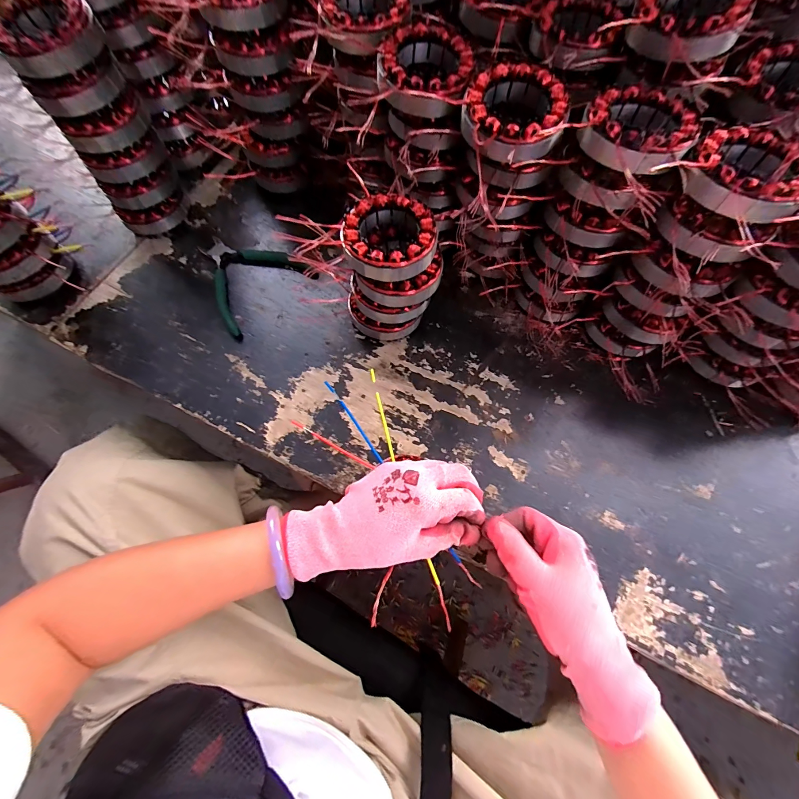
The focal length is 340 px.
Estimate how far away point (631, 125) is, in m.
0.269
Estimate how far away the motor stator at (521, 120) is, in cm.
29.7
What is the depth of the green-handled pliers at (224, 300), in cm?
43.8
